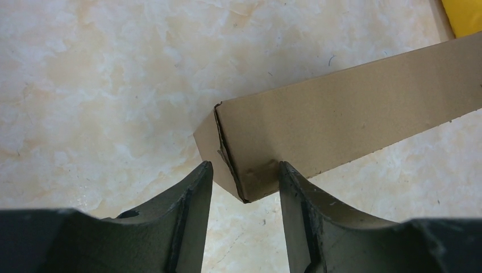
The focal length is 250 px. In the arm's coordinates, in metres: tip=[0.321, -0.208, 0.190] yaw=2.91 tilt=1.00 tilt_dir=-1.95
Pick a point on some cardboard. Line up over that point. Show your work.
Cardboard: pixel (320, 121)
Spot straight below the gripper: (244, 168)
Gap right in the picture ≈ 0.049 m
Gap up in the picture ≈ 0.030 m
Picture right, in the arm's axes = (cos(yaw), sin(yaw)) = (cos(2.91), sin(2.91)) = (-0.973, 0.230)
Picture up, in the arm's axes = (-sin(yaw), cos(yaw)) = (-0.230, -0.973)
Move = gap right * picture right + gap up * picture up = 0.049 * (-0.973, 0.230) + 0.030 * (-0.230, -0.973) = (-0.055, -0.018) m
New position = tip + move = (0.321, -0.208) + (-0.055, -0.018) = (0.266, -0.226) m
Distance to move = sqrt((-0.055)^2 + (-0.018)^2) = 0.058 m
Lined up to begin with (within 0.02 m)? 0.058 >= 0.02, so no
